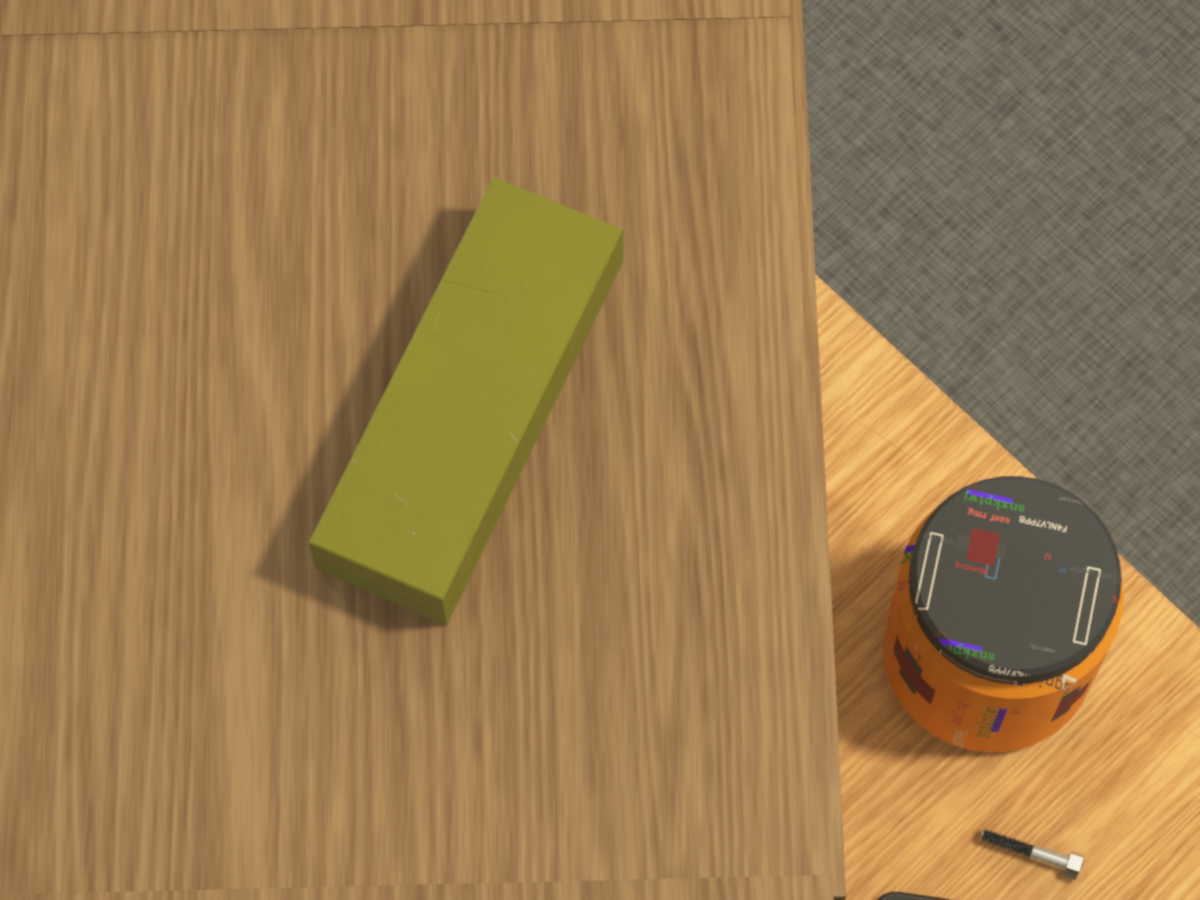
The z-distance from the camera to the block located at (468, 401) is 89cm.
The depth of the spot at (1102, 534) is 118cm.
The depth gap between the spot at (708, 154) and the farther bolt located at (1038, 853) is 30cm.
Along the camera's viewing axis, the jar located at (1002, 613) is 117cm out.
